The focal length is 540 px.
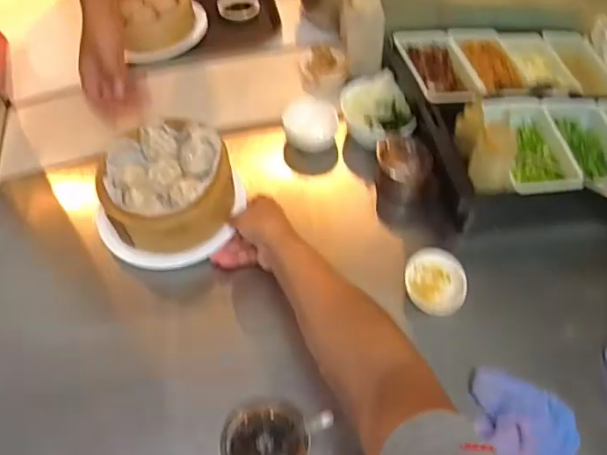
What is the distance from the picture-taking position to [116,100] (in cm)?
69.2

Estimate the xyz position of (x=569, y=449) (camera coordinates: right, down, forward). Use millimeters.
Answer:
(304, 211, 497)

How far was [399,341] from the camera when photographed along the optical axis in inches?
16.54

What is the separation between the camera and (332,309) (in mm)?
457

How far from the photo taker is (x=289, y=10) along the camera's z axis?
3.132 ft

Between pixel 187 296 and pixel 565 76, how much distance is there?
66.2 cm

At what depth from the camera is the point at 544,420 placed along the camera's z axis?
0.520 m

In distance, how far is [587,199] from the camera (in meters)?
0.715

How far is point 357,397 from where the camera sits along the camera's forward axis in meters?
0.410

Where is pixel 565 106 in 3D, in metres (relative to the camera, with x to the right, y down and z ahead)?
(0.381, -0.178, 0.688)

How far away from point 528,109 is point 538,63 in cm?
12.6

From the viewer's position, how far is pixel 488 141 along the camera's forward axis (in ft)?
1.852

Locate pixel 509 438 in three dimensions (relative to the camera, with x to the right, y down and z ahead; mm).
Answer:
(226, 198, 500)

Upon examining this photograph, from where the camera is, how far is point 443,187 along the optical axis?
71.0cm
